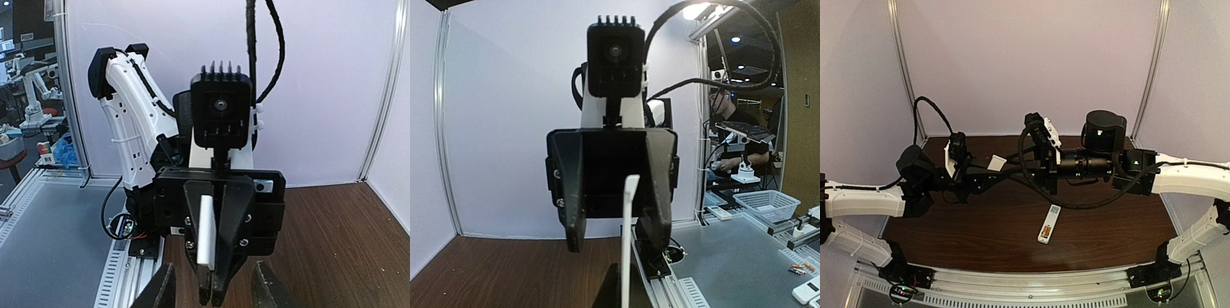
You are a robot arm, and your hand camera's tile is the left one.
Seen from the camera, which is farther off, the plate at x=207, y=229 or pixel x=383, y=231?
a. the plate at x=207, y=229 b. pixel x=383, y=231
b
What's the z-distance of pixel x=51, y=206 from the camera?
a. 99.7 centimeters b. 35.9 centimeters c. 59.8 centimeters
c
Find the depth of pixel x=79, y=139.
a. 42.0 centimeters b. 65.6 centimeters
b
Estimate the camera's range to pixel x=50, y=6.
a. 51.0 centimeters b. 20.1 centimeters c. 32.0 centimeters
a
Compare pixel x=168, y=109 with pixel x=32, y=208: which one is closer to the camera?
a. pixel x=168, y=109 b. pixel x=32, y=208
a
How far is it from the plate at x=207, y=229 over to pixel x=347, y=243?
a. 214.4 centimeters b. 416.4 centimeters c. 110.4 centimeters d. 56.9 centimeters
d
